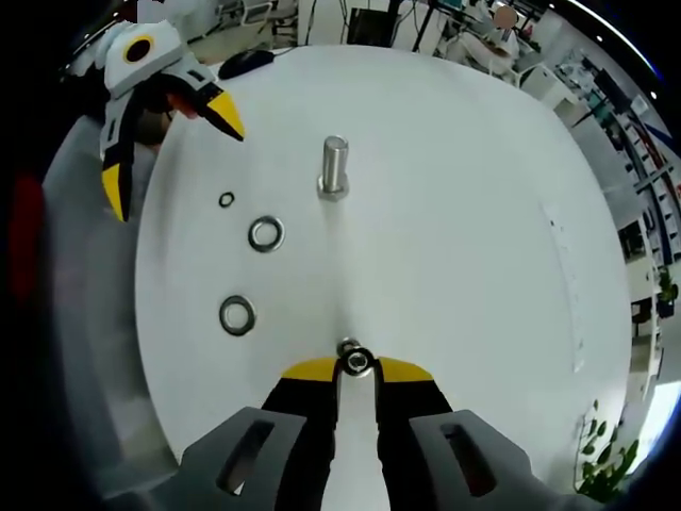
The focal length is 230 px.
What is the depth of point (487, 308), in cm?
20.4
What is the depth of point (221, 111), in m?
0.129
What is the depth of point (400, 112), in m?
0.267
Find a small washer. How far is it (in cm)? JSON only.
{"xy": [266, 220], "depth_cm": 20.0}
